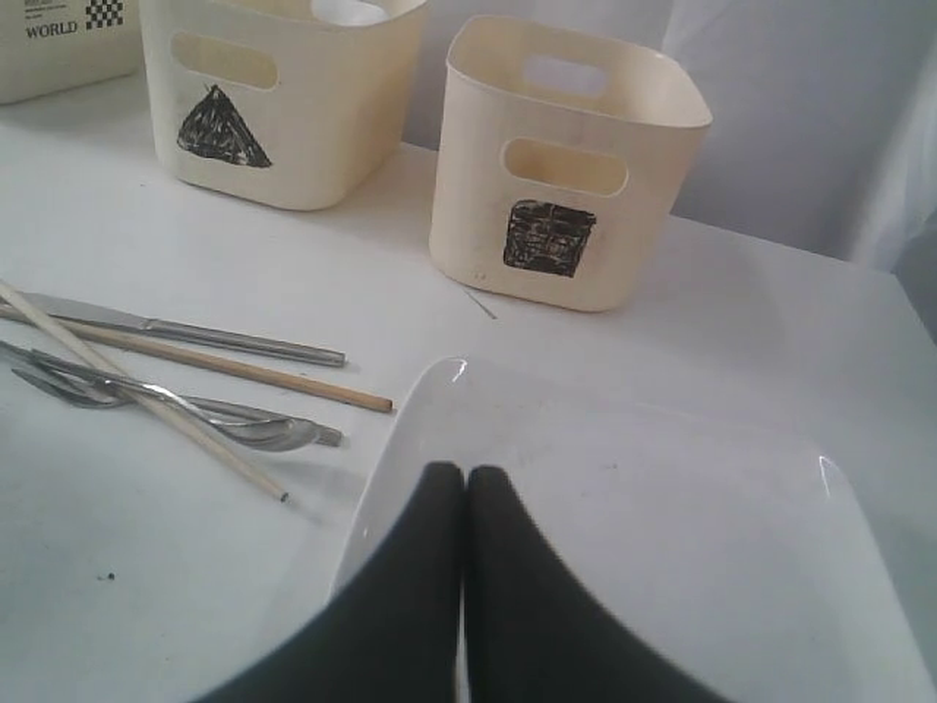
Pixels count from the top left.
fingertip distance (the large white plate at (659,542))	0.261 m
